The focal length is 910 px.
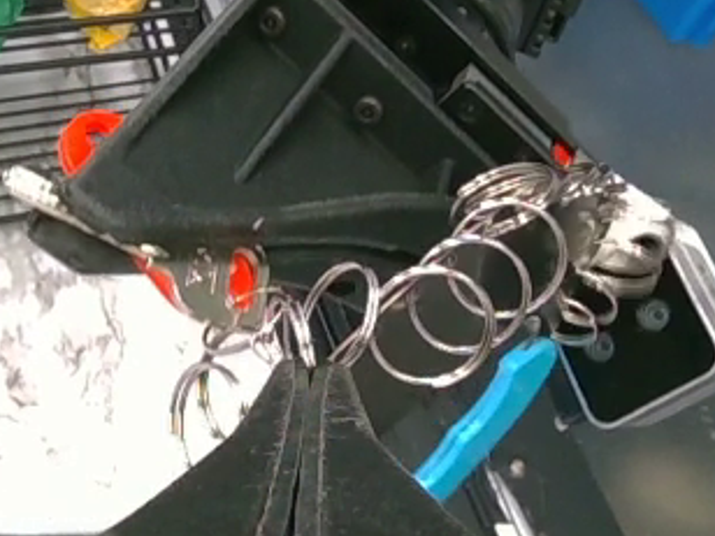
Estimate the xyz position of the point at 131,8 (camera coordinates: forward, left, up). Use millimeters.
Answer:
(480, 120, 138)

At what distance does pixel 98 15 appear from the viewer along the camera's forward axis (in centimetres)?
47.7

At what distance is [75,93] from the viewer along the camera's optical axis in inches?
25.19

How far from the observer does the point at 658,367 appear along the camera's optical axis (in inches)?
9.38

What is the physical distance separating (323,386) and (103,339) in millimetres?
448

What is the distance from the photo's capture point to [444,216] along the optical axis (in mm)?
202

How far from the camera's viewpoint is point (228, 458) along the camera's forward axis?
101 mm

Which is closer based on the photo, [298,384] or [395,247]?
[298,384]

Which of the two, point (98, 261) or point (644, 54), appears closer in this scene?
point (98, 261)

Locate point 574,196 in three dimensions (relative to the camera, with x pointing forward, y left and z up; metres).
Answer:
(0.219, -0.052, 0.017)

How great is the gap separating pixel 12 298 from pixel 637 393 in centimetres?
42.4

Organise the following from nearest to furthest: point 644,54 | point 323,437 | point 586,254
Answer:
point 323,437
point 586,254
point 644,54

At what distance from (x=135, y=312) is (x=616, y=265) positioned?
385 mm

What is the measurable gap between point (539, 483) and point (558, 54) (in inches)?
14.68

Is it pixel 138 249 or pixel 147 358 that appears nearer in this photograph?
pixel 138 249

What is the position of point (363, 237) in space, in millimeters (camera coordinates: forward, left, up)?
(197, -1, 7)

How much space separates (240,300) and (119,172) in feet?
0.109

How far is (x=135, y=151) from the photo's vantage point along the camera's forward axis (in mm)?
167

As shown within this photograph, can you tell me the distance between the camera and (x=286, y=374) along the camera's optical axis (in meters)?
0.136

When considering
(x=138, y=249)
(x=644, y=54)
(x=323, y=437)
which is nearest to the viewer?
(x=323, y=437)

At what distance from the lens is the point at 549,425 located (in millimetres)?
577

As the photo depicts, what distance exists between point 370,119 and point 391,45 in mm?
26

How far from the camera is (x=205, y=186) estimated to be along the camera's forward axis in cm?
17.3
